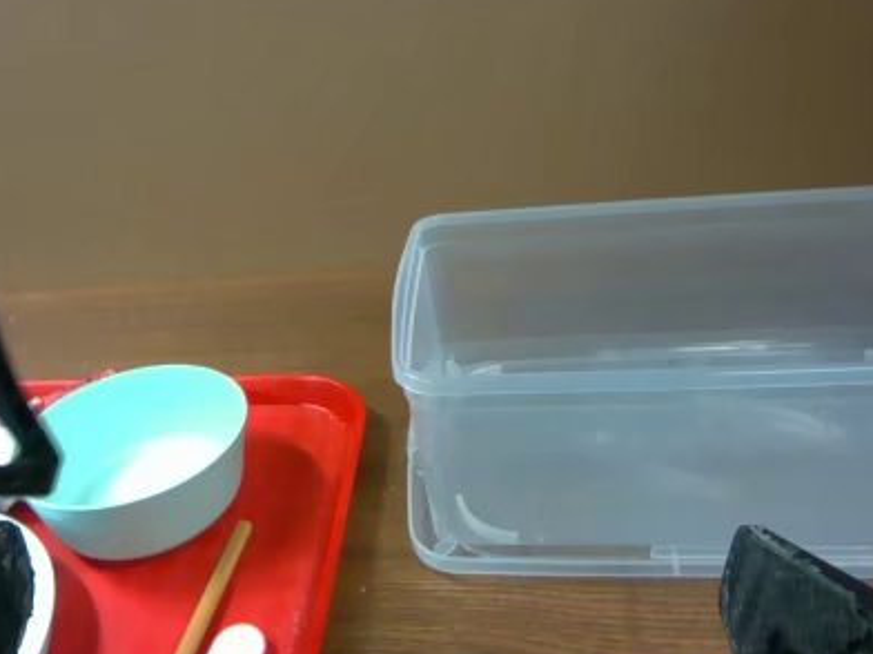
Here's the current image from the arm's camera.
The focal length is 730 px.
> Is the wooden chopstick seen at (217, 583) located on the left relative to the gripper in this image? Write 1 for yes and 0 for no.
1
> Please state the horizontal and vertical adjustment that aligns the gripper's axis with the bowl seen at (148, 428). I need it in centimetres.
Aligning the claw with the bowl seen at (148, 428) in the tool frame takes 13.1 centimetres to the left and 16.6 centimetres down.
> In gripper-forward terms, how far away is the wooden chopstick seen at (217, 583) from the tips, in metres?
The gripper's remaining advance to be level with the wooden chopstick seen at (217, 583) is 0.168 metres.
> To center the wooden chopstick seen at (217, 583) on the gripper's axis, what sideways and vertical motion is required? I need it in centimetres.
The sideways and vertical offset from the gripper's axis to the wooden chopstick seen at (217, 583) is 7.3 centimetres to the left and 18.1 centimetres down.
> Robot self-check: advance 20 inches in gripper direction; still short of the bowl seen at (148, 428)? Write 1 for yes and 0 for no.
0
